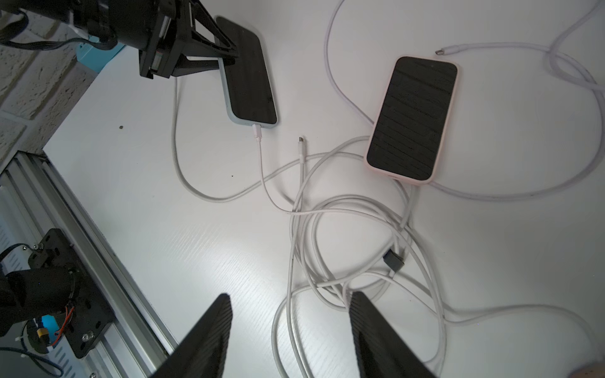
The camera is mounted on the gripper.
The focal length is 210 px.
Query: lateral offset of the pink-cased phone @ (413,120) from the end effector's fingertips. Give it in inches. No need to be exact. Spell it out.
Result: six inches right
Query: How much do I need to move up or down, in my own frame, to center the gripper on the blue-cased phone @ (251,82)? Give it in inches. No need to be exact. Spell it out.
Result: three inches up
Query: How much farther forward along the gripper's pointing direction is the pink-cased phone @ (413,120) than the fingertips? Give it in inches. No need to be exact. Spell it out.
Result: eight inches
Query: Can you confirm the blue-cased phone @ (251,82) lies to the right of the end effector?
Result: no
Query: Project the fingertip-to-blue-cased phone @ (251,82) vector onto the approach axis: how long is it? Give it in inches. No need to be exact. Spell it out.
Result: eleven inches
